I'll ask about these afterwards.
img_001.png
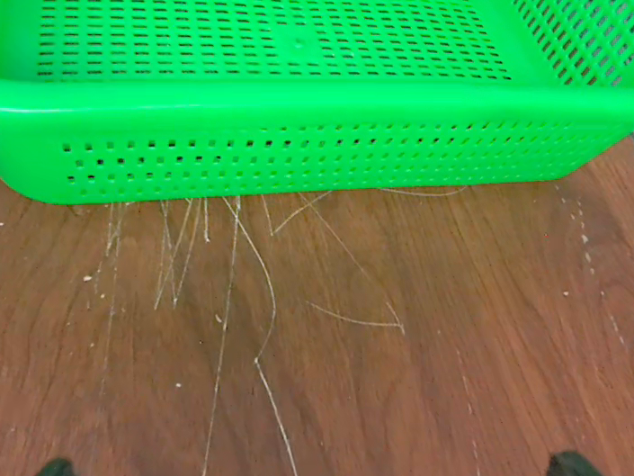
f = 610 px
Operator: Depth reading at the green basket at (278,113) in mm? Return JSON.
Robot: {"result_mm": 202}
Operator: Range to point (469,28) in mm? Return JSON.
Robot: {"result_mm": 392}
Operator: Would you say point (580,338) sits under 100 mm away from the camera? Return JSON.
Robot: {"result": false}
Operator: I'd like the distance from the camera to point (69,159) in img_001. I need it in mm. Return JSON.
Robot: {"result_mm": 221}
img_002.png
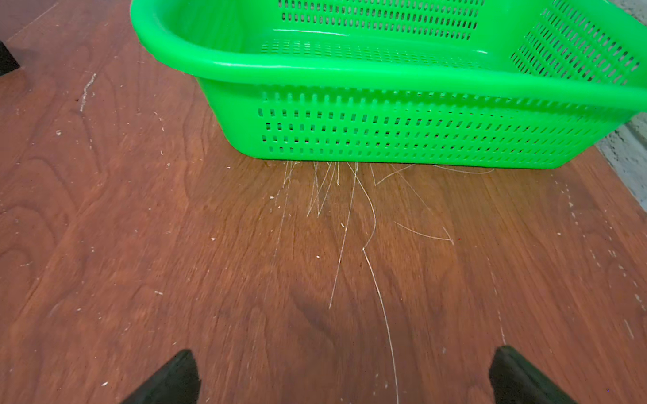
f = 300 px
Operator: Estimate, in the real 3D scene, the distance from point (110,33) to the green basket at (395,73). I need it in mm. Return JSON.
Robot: {"result_mm": 338}
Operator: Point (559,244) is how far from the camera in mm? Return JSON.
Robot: {"result_mm": 202}
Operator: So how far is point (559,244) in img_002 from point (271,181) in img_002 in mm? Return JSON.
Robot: {"result_mm": 216}
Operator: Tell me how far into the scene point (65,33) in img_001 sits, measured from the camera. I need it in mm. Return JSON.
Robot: {"result_mm": 308}
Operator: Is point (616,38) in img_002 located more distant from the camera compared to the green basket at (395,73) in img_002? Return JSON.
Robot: {"result": true}
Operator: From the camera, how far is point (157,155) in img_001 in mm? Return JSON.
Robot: {"result_mm": 229}
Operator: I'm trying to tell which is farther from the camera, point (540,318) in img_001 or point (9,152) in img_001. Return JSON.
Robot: {"result": "point (540,318) in img_001"}
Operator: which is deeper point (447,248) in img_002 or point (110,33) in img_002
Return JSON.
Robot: {"result": "point (110,33) in img_002"}
